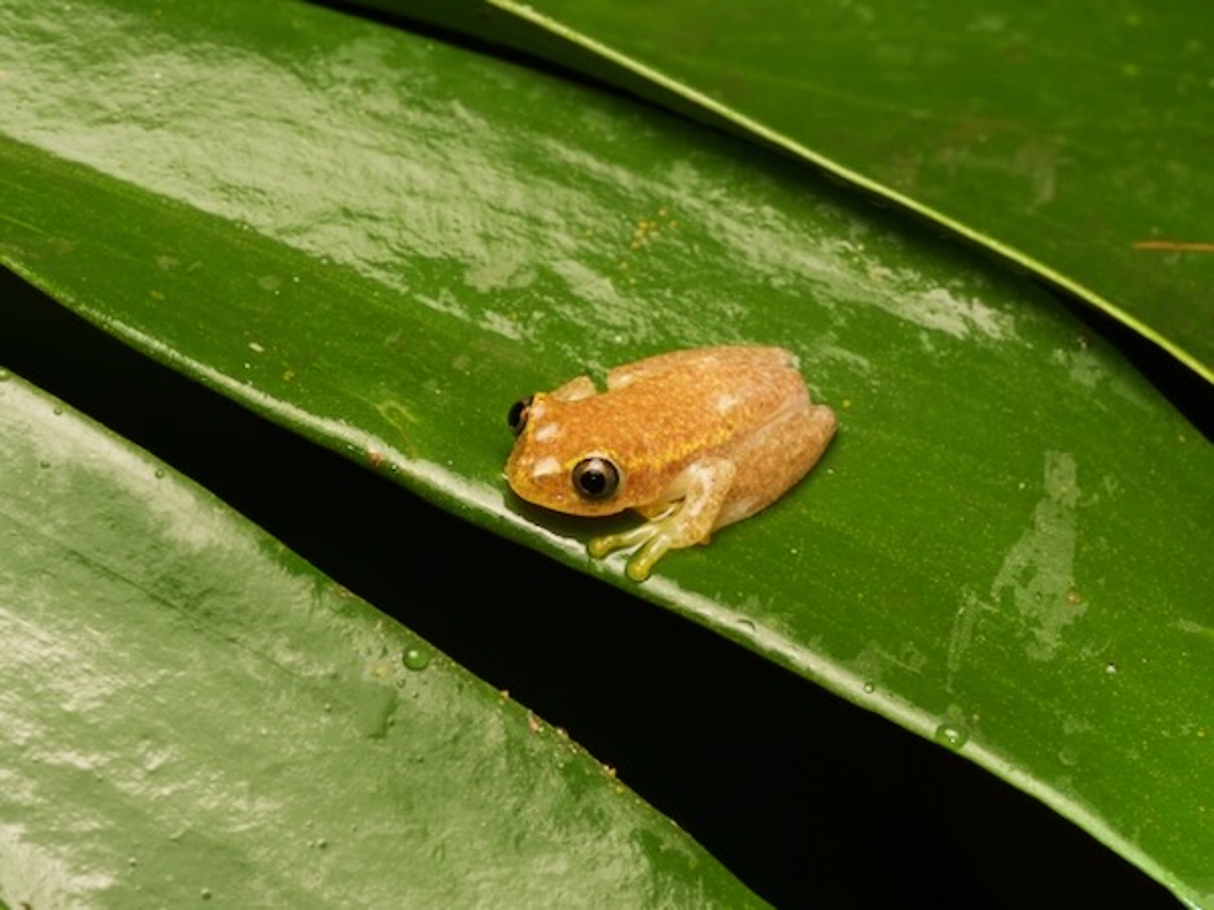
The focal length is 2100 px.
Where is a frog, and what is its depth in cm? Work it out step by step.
Position in the image: (668, 445)
Opposite edges: (506, 478), (834, 417)
Apparent size = √((834 - 506)² + (478 - 417)²) = 334 px
True size ≈ 2.4 cm
Distance from the camera = focal length × true size / apparent size = 2100 × 2.4 / 334 = 15.1 cm
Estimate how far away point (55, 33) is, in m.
0.155
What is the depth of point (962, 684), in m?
0.140
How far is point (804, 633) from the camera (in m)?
0.138
